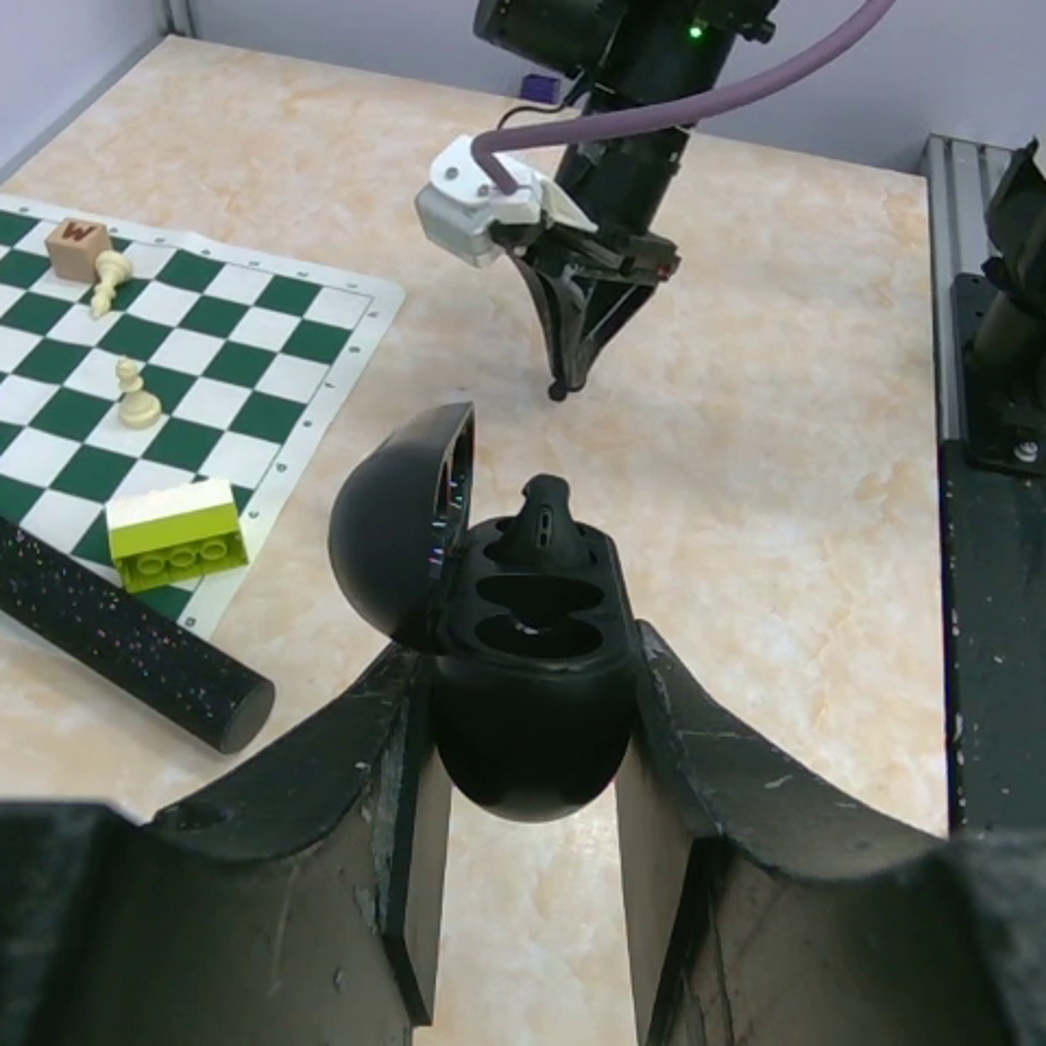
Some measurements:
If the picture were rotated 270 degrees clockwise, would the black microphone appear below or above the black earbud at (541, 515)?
below

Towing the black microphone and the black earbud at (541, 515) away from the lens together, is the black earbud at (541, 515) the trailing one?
yes

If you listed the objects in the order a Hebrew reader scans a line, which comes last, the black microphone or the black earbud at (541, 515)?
the black microphone

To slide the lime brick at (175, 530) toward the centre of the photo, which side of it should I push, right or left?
left

